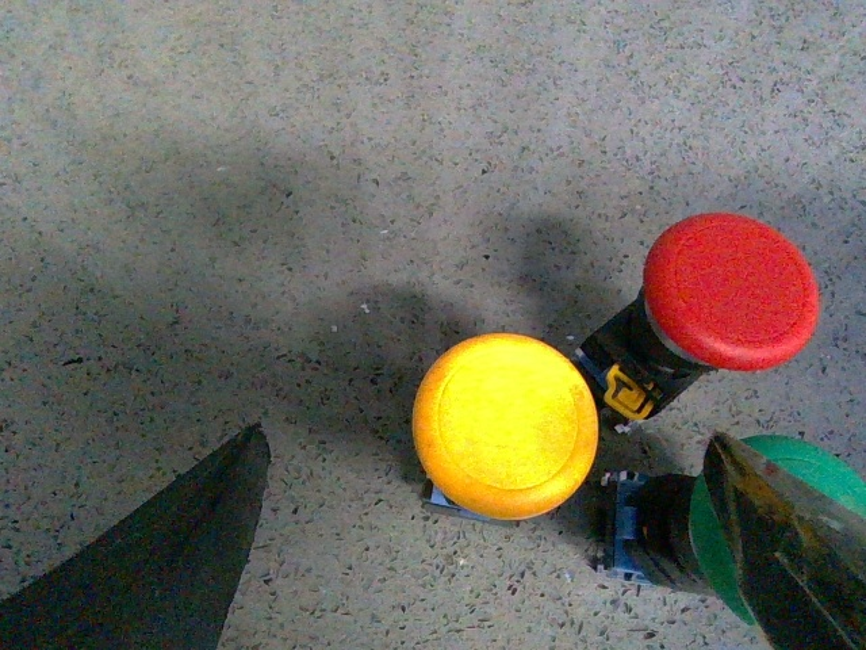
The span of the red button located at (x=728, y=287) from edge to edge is 4 cm.
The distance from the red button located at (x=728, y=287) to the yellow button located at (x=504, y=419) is 6 cm.
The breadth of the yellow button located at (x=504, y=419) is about 4 cm.
